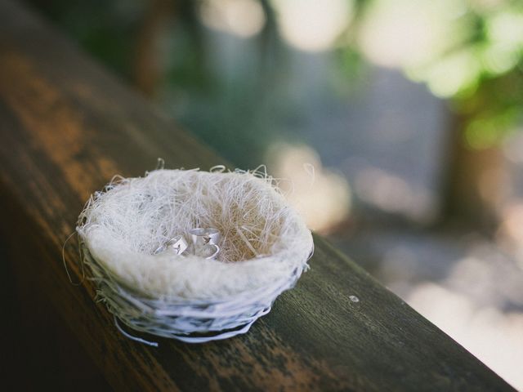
**Question:** At what distance from the camera does the wedding ring near <173, 246> appear (cm)? Number only.
**Answer:** 40

**Question:** distance from camera to point <22, 188> (cm)? Number only.
**Answer:** 50

**Question:** How far away does point <220, 315> sit from the point where this was shot (cm)? Number only.
**Answer:** 35

**Question:** closest to cam between point <135, 273> and point <42, 213>?
**Answer:** point <135, 273>

**Question:** In three-dimensional space, how far apart are the wedding ring near <173, 246> and point <220, 315> (cm)? Number only.
**Answer:** 6

